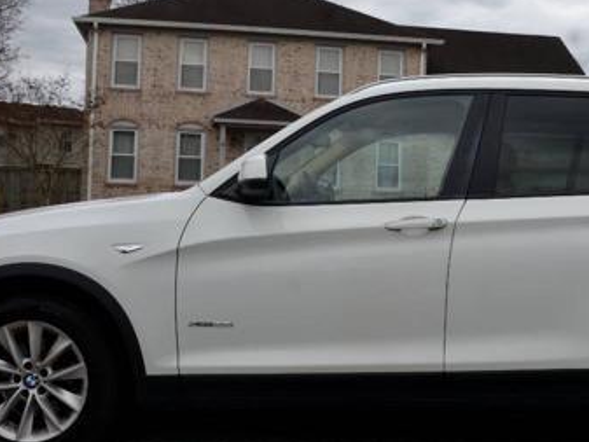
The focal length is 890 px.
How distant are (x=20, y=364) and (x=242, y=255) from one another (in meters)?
1.13

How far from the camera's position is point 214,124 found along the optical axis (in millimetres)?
28364

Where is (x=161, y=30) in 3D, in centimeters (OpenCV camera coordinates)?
(-416, -602, 2853)

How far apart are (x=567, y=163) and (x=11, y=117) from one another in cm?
2464

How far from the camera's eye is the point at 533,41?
1331 inches

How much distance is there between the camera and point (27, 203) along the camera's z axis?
95.5 feet

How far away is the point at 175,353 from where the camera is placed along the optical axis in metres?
4.18

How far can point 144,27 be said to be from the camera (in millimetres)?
28363

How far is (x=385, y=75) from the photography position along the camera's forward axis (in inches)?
1145

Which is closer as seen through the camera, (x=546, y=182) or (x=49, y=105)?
(x=546, y=182)

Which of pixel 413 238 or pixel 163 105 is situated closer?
pixel 413 238

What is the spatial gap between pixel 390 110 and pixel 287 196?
0.66m

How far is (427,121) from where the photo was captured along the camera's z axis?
4288mm

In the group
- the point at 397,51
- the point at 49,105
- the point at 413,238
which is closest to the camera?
the point at 413,238

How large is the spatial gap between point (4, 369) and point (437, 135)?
7.48ft

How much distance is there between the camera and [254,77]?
28894 millimetres

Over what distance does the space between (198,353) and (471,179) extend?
1483 millimetres

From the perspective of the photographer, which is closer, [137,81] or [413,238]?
[413,238]

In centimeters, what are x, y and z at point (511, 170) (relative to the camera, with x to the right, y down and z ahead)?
(102, -24, 413)

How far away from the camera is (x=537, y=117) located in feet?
13.8

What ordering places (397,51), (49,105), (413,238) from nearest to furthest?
(413,238) → (49,105) → (397,51)

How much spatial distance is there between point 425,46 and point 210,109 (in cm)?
736

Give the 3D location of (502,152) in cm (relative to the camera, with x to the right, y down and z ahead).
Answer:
(99, -32, 416)
